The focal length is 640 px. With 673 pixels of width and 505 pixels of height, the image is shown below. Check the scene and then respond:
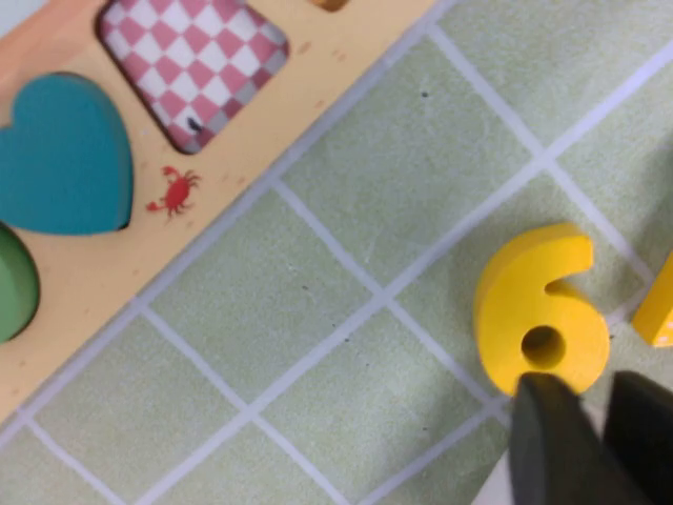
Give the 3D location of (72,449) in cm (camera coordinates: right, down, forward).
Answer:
(-7.4, 5.3, 17.8)

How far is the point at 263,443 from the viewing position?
17.2 centimetres

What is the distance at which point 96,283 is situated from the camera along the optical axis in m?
0.16

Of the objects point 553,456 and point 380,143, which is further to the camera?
point 380,143

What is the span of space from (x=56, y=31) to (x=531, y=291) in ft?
0.40

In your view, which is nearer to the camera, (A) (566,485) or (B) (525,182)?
(A) (566,485)

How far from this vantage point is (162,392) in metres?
0.17

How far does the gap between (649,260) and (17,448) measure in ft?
0.57

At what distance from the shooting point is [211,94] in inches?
5.79

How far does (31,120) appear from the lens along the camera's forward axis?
0.14m

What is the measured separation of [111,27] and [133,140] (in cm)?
2.5

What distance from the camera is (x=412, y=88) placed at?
14.6cm

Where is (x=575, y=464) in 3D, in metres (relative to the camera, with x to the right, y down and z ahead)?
(0.030, 0.026, 0.081)

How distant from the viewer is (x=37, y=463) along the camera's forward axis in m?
0.18

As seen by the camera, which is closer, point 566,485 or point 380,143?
point 566,485

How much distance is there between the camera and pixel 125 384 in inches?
6.76

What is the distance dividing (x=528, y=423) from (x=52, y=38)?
0.419 feet

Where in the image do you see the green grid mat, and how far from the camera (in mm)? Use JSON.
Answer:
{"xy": [315, 316], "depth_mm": 162}
